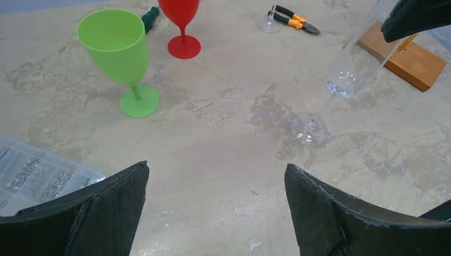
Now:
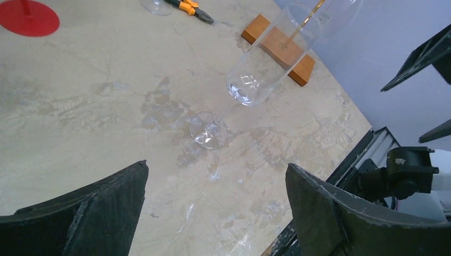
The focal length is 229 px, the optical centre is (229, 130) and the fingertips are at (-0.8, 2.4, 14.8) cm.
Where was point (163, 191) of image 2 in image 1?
[263, 175]
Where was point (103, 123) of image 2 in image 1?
[223, 118]
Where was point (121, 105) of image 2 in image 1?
[236, 105]
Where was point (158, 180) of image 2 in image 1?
[260, 166]
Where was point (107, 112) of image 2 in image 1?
[226, 110]
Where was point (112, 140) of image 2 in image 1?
[228, 131]
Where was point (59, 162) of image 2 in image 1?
[194, 143]
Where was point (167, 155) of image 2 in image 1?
[268, 147]
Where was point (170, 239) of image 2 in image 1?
[265, 214]
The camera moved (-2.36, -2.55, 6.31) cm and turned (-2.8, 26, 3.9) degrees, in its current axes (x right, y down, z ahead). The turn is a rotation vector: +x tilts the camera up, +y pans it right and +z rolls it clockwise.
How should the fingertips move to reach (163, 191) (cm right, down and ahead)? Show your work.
Same point in image 1: (263, 175)
Lens distortion: small
Without the rotation = (263, 175) rotated by (2.8, -26, -3.9) degrees = (160, 166)
Shift in y = 166 - 191 = -25 px
Pixels from centre = 166 - 130 = 36 px
Depth = (focal length * move down - pixels from centre * move ahead) / shift = (229 * (-2.55) - 36 * 6.31) / (-25) = (-583.95 - 227.16) / (-25) = -811.11 / (-25) = 32.4 cm
Right of the camera = (x - centre x) * depth / focal length = (163 - 229) * 32.4 / 229 = -9.3 cm
Down from the camera = (y - centre y) * depth / focal length = (191 - 130) * 32.4 / 229 = 8.6 cm
Offset = (right, down, depth) - fingertips = (-9.3, 8.6, 32.4) - (-0.8, 2.4, 14.8) = (-8.5, 6.2, 17.6) cm
Would the fingertips close on that exact spot? no
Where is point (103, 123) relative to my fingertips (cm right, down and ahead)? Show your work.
Same point in image 1: (223, 118)
Lens distortion: small
Without the rotation = (223, 118) rotated by (2.8, -26, -3.9) degrees = (108, 109)
Shift in y = 109 - 123 = -14 px
Pixels from centre = 109 - 130 = -21 px
Depth = (focal length * move down - pixels from centre * move ahead) / shift = (229 * (-2.55) - (-21) * 6.31) / (-14) = (-583.95 - (-132.51)) / (-14) = -451.44 / (-14) = 32.2 cm
Right of the camera = (x - centre x) * depth / focal length = (103 - 229) * 32.2 / 229 = -17.7 cm
Down from the camera = (y - centre y) * depth / focal length = (123 - 130) * 32.2 / 229 = -1.0 cm
Offset = (right, down, depth) - fingertips = (-17.7, -1.0, 32.2) - (-0.8, 2.4, 14.8) = (-16.9, -3.4, 17.4) cm
Would the fingertips close on that exact spot? no
